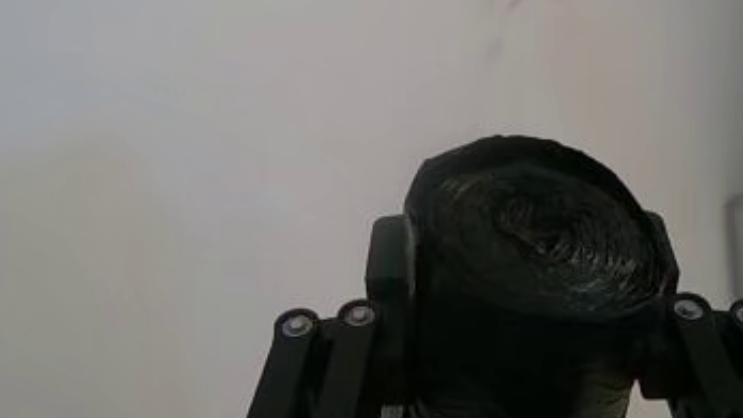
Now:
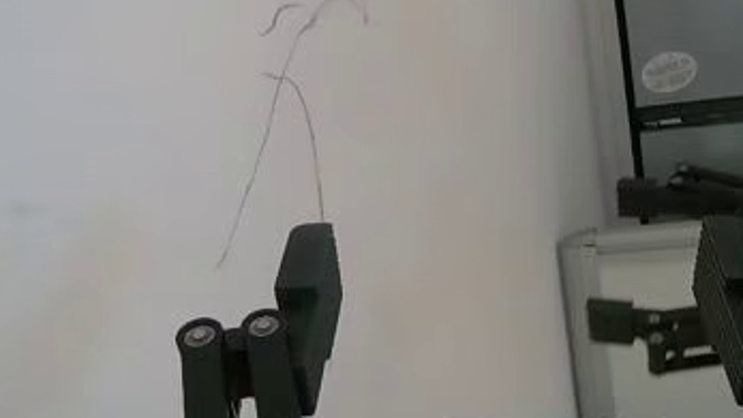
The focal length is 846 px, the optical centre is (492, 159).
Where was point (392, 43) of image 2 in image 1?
[580, 20]
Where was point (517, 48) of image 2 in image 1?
[691, 20]
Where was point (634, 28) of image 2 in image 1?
out of view
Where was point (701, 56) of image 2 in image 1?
out of view
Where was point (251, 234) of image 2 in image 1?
hidden
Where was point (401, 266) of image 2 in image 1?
hidden
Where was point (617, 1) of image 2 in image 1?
out of view
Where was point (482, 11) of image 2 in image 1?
out of view
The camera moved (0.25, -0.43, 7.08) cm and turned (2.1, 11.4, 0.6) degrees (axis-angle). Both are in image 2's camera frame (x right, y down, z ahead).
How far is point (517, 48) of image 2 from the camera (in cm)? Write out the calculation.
In image 1: (691, 20)
Lens distortion: small
Without the rotation = (691, 20) rotated by (-2.1, -11.4, -0.6) degrees = (517, 54)
Disparity in y = 54 - 48 = 6 px, too small to triangulate
Depth ≈ 72.7 cm
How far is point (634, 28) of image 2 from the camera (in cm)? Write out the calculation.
In image 1: out of view, so can't triangulate
Depth ≈ 103.2 cm
